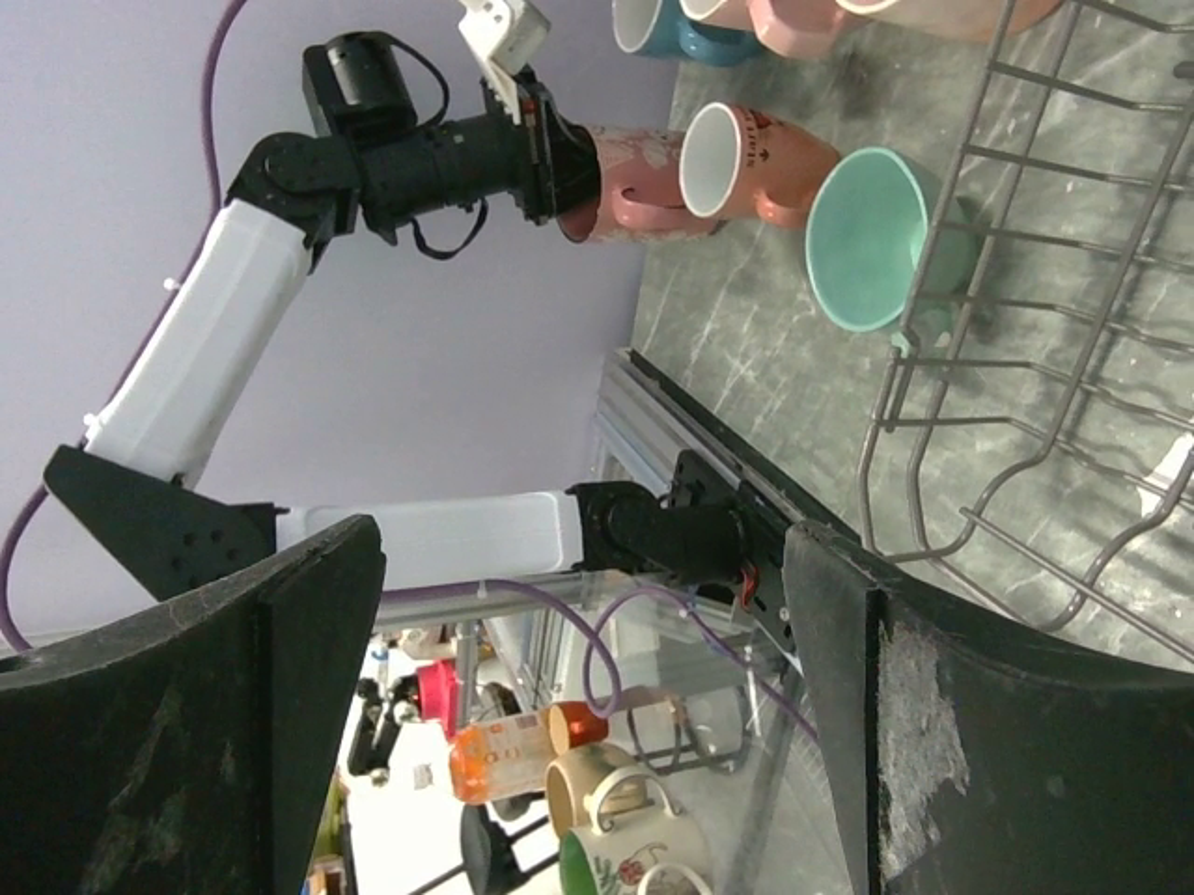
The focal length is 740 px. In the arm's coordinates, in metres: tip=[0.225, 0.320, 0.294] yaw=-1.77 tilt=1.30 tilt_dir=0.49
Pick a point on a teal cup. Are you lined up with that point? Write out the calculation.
Teal cup: at (872, 209)
Going straight down, the gripper lands: right of the image
Gap right in the image: about -0.187 m
Gap up in the image: about 0.137 m
Image right, in the arm's axes = (cos(yaw), sin(yaw)) = (cos(-1.77), sin(-1.77)) = (-0.198, -0.980)
Image up, in the arm's axes = (-sin(yaw), cos(yaw)) = (0.980, -0.198)
Move = gap right * image right + gap up * image up = -0.187 * (-0.198, -0.980) + 0.137 * (0.980, -0.198) = (0.171, 0.156) m
Goal = tip + move = (0.225, 0.320) + (0.171, 0.156) = (0.396, 0.476) m
Distance to move = sqrt(0.171^2 + 0.156^2) = 0.231 m
Lined up (within 0.02 m)? 0.231 >= 0.02, so no
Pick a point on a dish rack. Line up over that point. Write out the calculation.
Dish rack: at (1021, 433)
Going straight down, the gripper lands: right of the image
Gap right in the image: about -0.118 m
Gap up in the image: about 0.012 m
Image right, in the arm's axes = (cos(yaw), sin(yaw)) = (cos(-1.77), sin(-1.77)) = (-0.198, -0.980)
Image up, in the arm's axes = (-sin(yaw), cos(yaw)) = (0.980, -0.198)
Move = gap right * image right + gap up * image up = -0.118 * (-0.198, -0.980) + 0.012 * (0.980, -0.198) = (0.035, 0.113) m
Goal = tip + move = (0.225, 0.320) + (0.035, 0.113) = (0.260, 0.433) m
Distance to move = sqrt(0.035^2 + 0.113^2) = 0.118 m
Already lined up (within 0.02 m)? 0.118 >= 0.02, so no
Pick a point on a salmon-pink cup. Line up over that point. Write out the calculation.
Salmon-pink cup: at (749, 163)
Going straight down, the gripper lands: right of the image
Gap right in the image: about -0.234 m
Gap up in the image: about 0.170 m
Image right, in the arm's axes = (cos(yaw), sin(yaw)) = (cos(-1.77), sin(-1.77)) = (-0.198, -0.980)
Image up, in the arm's axes = (-sin(yaw), cos(yaw)) = (0.980, -0.198)
Move = gap right * image right + gap up * image up = -0.234 * (-0.198, -0.980) + 0.170 * (0.980, -0.198) = (0.213, 0.196) m
Goal = tip + move = (0.225, 0.320) + (0.213, 0.196) = (0.438, 0.516) m
Distance to move = sqrt(0.213^2 + 0.196^2) = 0.289 m
Already lined up (within 0.02 m)? 0.289 >= 0.02, so no
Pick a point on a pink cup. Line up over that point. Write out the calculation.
Pink cup: at (640, 204)
Going straight down, the gripper lands: right of the image
Gap right in the image: about -0.353 m
Gap up in the image: about 0.174 m
Image right, in the arm's axes = (cos(yaw), sin(yaw)) = (cos(-1.77), sin(-1.77)) = (-0.198, -0.980)
Image up, in the arm's axes = (-sin(yaw), cos(yaw)) = (0.980, -0.198)
Move = gap right * image right + gap up * image up = -0.353 * (-0.198, -0.980) + 0.174 * (0.980, -0.198) = (0.240, 0.311) m
Goal = tip + move = (0.225, 0.320) + (0.240, 0.311) = (0.465, 0.631) m
Distance to move = sqrt(0.240^2 + 0.311^2) = 0.393 m
Already lined up (within 0.02 m)? 0.393 >= 0.02, so no
